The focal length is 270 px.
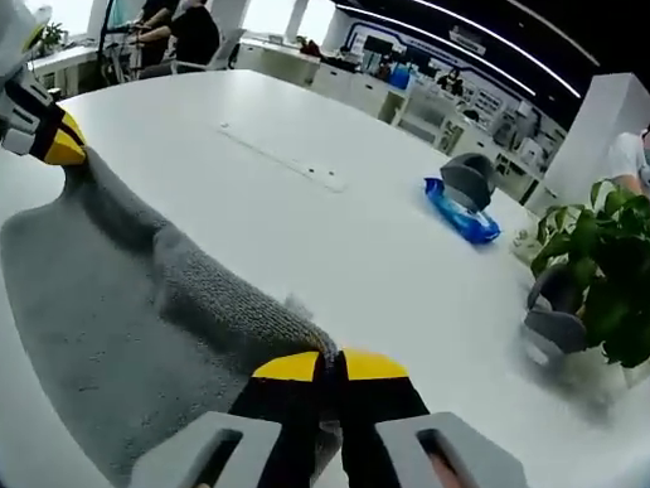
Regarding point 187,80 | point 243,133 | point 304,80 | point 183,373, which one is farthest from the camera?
point 304,80

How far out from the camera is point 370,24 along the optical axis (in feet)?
15.20

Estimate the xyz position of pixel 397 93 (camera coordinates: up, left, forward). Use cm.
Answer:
(145.9, -71.4, 224.3)

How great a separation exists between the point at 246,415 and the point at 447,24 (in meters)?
6.75

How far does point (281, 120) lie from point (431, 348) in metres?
0.53

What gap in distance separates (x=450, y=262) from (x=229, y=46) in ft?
7.40

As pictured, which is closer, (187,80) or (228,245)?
(228,245)

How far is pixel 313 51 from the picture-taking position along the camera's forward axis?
2.96m

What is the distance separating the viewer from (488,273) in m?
0.36

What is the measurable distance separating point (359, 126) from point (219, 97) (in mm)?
389

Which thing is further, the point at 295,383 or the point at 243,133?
the point at 243,133

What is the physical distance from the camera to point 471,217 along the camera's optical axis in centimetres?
41.1

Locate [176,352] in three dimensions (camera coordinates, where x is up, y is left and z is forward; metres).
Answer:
(-0.075, 0.100, 0.150)

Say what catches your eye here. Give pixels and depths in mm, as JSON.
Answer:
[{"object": "table", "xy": [284, 228], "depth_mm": 285}]

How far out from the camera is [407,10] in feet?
13.23

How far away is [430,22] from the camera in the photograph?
13.202 ft

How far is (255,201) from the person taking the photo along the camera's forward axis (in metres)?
0.30

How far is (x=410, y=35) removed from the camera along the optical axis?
4458mm
